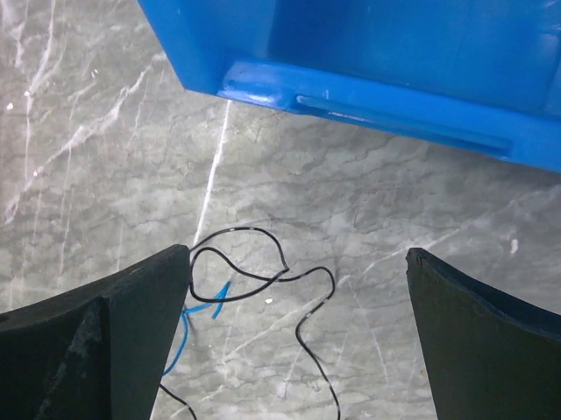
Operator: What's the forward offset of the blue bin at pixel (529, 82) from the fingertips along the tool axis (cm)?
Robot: About 7 cm, forward only.
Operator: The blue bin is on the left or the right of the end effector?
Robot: It's right for the blue bin.
